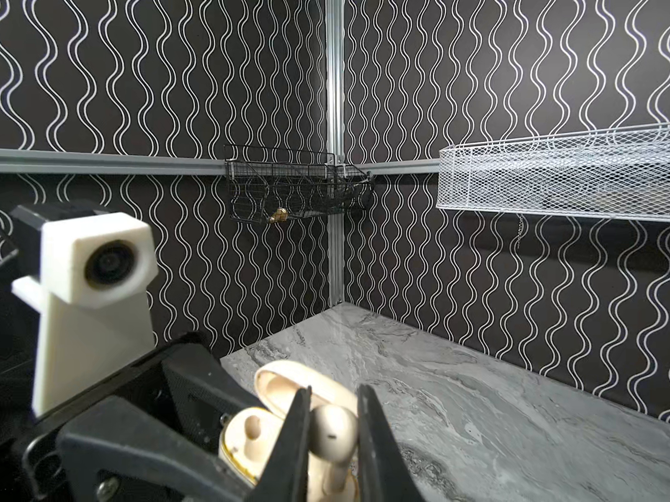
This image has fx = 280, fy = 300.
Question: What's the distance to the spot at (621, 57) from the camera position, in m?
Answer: 0.453 m, roughly.

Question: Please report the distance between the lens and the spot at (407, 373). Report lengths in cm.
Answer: 56.8 cm or so.

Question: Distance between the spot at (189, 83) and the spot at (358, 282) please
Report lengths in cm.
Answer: approx 65.7 cm

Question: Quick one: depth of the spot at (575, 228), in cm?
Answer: About 52.7 cm.

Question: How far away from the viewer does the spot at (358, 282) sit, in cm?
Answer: Roughly 91.6 cm from the viewpoint.

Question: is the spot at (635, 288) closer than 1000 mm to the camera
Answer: Yep

